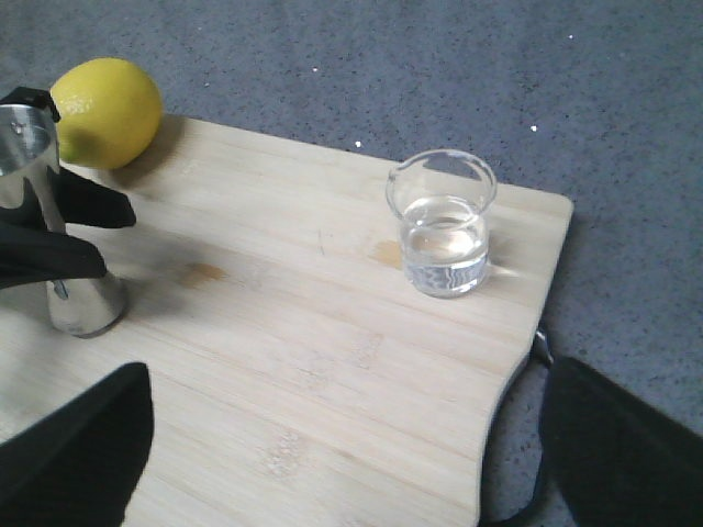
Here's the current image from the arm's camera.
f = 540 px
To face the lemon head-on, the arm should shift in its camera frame up.
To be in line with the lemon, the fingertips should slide 5.8 inches to the left.
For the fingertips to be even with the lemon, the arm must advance 9.7 inches.
